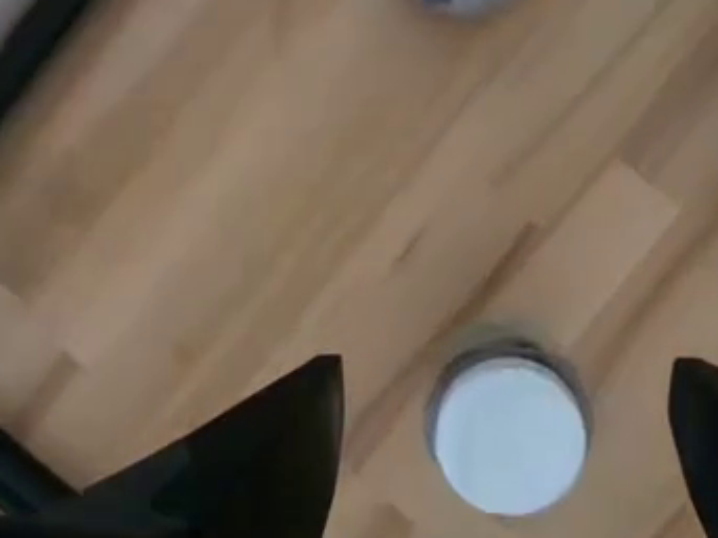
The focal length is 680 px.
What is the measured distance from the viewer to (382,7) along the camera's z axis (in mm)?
338

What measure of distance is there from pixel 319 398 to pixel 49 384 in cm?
33.2

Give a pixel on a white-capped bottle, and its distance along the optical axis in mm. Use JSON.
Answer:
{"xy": [511, 432], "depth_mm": 217}

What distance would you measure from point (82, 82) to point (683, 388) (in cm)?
35.1

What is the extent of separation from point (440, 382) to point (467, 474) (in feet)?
0.388

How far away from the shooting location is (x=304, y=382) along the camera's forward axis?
0.310ft

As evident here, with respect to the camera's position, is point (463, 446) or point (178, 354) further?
point (178, 354)

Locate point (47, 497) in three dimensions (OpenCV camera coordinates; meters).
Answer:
(-0.156, 0.116, 0.367)

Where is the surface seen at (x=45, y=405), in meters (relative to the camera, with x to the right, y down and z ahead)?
(-0.162, 0.072, 0.381)

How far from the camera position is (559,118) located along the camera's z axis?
32.3 centimetres

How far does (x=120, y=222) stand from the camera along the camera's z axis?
14.53 inches

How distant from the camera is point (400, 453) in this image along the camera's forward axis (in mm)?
344

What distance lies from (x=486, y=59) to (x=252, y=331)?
18.0cm

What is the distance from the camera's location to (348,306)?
34.7 cm

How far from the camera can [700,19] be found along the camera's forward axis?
0.308 m

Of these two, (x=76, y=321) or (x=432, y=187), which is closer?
(x=432, y=187)

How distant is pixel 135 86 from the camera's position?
36.5 centimetres

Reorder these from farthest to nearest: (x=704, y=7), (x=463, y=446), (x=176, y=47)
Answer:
(x=176, y=47) → (x=704, y=7) → (x=463, y=446)
